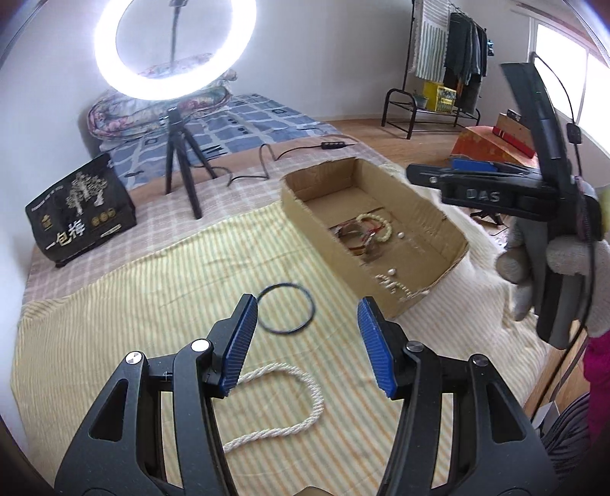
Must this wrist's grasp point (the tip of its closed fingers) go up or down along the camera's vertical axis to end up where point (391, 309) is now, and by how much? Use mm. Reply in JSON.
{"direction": "down", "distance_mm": 35}

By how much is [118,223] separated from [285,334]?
0.36 m

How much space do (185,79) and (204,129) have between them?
59.2cm

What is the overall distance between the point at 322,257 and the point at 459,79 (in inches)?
95.36

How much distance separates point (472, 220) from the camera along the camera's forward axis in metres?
0.40

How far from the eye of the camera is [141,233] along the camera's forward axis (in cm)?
34.6

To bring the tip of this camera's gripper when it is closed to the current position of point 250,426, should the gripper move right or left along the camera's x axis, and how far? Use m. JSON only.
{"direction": "left", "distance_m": 0.053}

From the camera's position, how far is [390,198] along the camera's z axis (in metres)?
0.38

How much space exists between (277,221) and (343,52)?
184.1 cm

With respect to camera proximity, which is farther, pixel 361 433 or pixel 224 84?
pixel 224 84

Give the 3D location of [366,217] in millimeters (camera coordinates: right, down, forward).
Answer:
(100, -38, 377)

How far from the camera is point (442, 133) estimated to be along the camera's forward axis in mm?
1939

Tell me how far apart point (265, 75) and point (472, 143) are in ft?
5.00

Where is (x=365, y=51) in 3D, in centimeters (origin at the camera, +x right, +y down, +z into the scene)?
(50.8, -160.2, 146.7)

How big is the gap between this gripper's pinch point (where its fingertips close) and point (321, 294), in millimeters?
153

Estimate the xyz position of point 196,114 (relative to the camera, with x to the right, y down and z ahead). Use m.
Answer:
(-0.518, -0.597, 0.911)

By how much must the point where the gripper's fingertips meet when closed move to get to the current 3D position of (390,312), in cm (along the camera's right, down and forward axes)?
(8.9, 4.0, 9.7)

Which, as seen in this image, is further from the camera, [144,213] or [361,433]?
[144,213]

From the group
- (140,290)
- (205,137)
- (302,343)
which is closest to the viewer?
(302,343)

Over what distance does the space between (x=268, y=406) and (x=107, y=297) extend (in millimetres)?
274

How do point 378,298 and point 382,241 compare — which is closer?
point 378,298

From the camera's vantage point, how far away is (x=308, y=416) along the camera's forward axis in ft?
0.59

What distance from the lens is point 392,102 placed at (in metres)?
1.64

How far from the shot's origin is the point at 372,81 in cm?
170.7

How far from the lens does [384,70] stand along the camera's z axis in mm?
1656

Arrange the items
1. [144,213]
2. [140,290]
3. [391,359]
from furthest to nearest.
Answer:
[144,213] → [140,290] → [391,359]

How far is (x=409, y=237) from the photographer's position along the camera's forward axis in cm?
34.7
